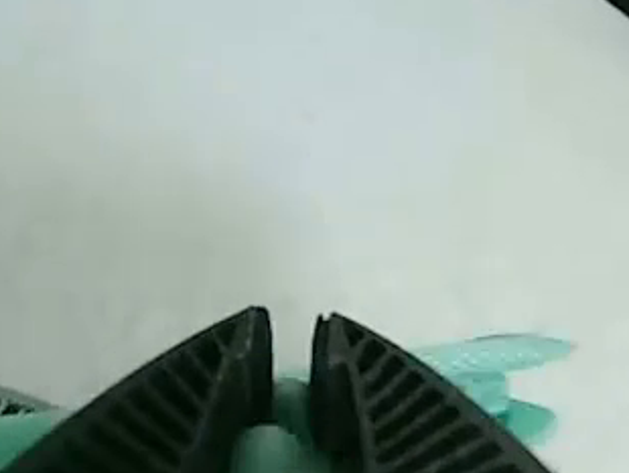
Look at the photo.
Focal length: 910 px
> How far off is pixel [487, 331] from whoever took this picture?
~38.7 cm.
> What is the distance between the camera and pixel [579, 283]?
~40.6 cm.
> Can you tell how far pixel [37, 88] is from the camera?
~41.0 cm.
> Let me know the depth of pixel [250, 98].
~42.6 cm.
